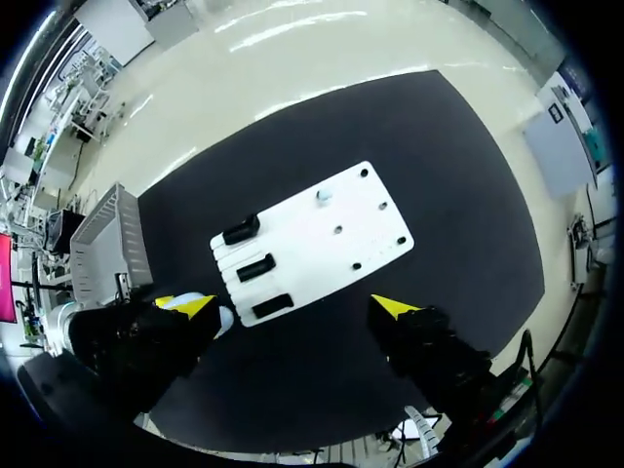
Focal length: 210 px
Prompt: Before the grasp: does the white board @ [315, 238] fit within a 9 centimetres grip aperture? (Y/N)
Response: N

Prompt: Work out how far the white board @ [315, 238] is from the camera's viewpoint. I need it in centimeters.
Response: 30.9 centimetres

